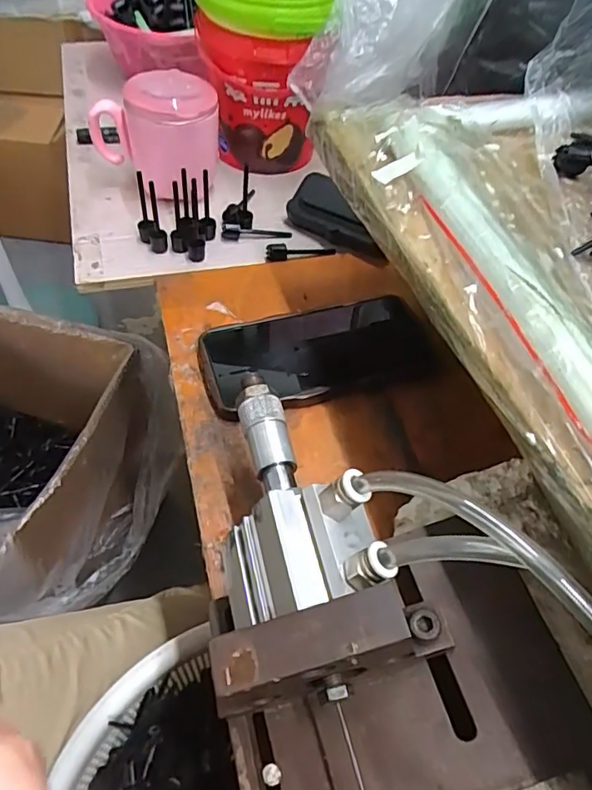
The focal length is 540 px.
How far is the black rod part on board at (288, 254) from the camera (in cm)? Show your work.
Edge pixels: (265, 252), (336, 252)
Real size across the view ~ 6.2 cm
Size in the image = 336 - 265 = 71 px
Depth = focal length * real size / size in the image = 540 * 6.2 / 71 = 47.2 cm
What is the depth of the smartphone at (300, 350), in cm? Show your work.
Edge pixels: (203, 381), (424, 330)
Real size across the view ~ 16.9 cm
Size in the image = sqrt((424 - 203)**2 + (381 - 330)**2) = 227 px
Depth = focal length * real size / size in the image = 540 * 16.9 / 227 = 40.2 cm
